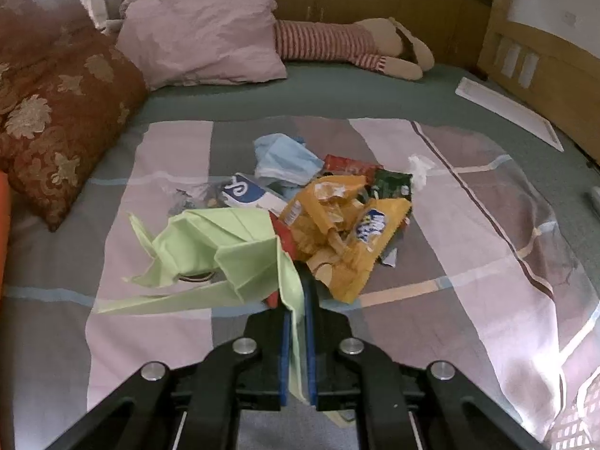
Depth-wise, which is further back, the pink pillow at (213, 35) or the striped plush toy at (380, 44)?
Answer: the striped plush toy
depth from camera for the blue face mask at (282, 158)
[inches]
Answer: approximately 13.4 in
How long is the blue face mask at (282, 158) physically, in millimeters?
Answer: approximately 83 mm
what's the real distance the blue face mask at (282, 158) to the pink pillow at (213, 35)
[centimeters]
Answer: approximately 56.8 cm
